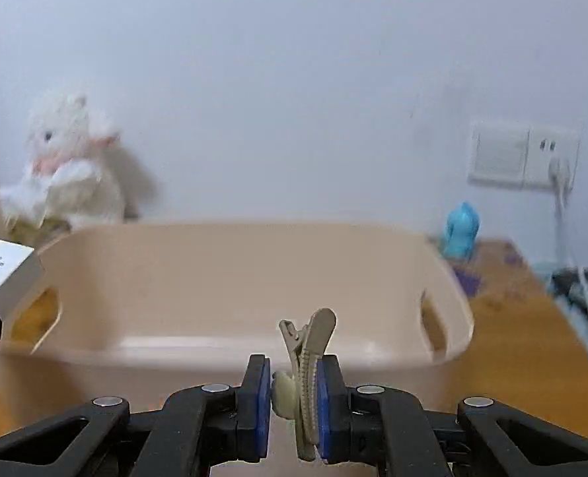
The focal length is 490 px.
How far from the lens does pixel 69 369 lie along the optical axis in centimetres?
22.6

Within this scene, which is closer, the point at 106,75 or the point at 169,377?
the point at 169,377

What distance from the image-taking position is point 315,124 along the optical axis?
0.692 metres

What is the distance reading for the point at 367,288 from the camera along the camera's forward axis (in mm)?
423

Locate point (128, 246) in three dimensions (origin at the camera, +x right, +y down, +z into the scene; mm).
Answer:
(-146, 6, 420)

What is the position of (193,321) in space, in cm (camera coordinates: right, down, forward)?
(-9.2, 7.6, 44.2)

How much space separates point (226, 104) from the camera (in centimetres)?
69.4

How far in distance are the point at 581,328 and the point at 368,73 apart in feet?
1.485

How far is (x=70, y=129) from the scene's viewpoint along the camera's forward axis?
0.622 m

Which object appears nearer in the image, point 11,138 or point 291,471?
point 291,471

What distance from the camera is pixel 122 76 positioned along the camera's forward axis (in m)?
0.690

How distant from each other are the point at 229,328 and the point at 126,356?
0.100m

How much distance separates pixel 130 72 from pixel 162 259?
1.310ft

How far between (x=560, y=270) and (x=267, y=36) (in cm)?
56.8

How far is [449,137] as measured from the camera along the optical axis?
0.678 meters

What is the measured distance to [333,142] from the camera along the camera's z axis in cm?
69.9

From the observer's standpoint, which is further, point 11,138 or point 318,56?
point 11,138
